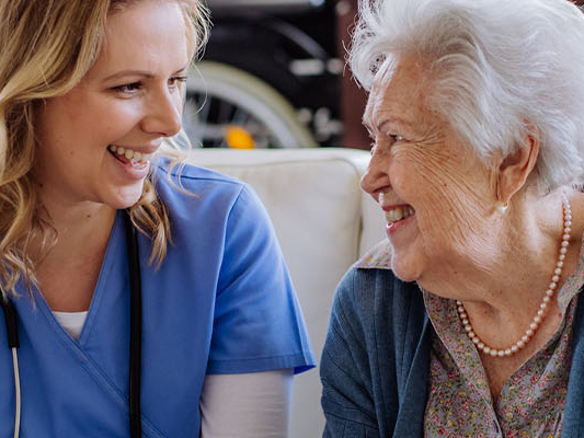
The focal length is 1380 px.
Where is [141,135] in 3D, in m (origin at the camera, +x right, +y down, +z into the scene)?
(-0.15, -0.08, 1.38)

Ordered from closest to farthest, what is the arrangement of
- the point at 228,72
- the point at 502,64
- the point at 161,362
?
1. the point at 502,64
2. the point at 161,362
3. the point at 228,72

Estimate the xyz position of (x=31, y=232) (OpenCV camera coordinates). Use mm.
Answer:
(-268, 14, 1460)

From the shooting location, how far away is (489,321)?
1367mm

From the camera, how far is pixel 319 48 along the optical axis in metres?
4.10

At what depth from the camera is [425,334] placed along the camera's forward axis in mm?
1365

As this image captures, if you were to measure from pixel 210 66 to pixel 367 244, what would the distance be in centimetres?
244

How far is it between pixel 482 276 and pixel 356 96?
2435mm

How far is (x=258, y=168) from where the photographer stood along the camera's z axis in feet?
6.14

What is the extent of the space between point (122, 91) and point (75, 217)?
0.61 ft

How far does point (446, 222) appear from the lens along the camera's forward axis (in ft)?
4.21

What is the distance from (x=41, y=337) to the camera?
1.45 meters

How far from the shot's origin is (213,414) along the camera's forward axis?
57.6 inches

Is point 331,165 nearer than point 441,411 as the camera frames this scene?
No

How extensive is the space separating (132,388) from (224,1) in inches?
110

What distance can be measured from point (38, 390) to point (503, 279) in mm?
500

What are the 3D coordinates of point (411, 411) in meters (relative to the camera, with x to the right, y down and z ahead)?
(0.12, 0.19, 1.35)

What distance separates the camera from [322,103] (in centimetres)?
413

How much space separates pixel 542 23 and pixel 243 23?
290 centimetres

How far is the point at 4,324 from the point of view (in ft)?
4.75

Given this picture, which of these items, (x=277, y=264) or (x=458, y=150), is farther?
(x=277, y=264)

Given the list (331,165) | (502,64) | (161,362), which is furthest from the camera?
(331,165)

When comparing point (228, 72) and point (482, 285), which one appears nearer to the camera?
point (482, 285)
